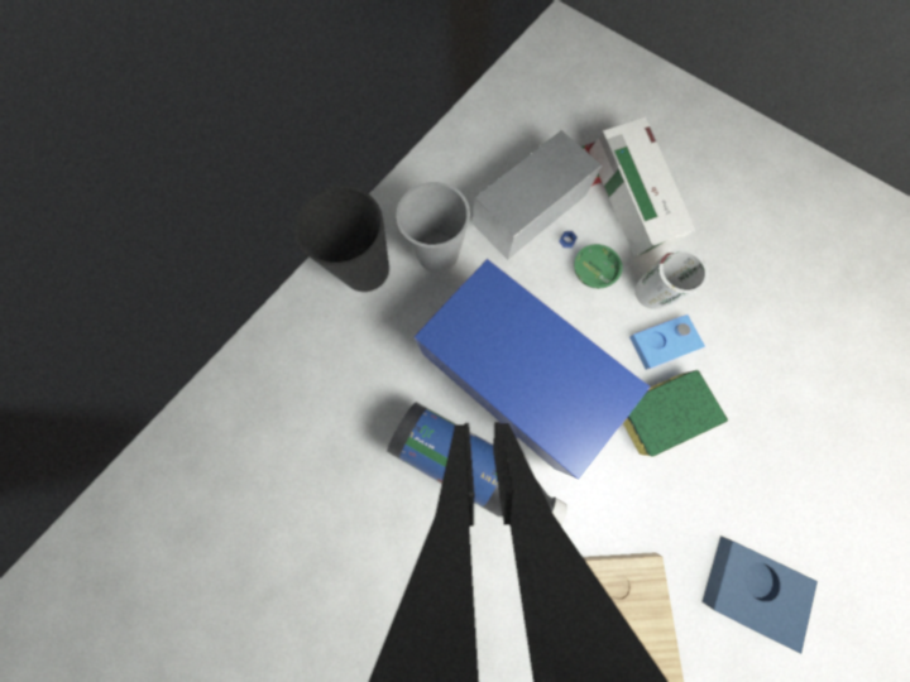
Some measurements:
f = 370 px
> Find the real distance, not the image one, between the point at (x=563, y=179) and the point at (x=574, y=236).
~7.1 cm
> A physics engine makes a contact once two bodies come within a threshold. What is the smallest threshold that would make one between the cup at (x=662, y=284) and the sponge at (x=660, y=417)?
~7.8 cm
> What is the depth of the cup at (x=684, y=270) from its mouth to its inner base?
~5.7 cm
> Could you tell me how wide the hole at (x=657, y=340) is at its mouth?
~2.2 cm
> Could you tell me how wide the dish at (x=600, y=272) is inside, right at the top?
~5.2 cm
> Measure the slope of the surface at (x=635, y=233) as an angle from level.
~90 deg
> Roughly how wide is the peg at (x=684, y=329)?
~1.5 cm
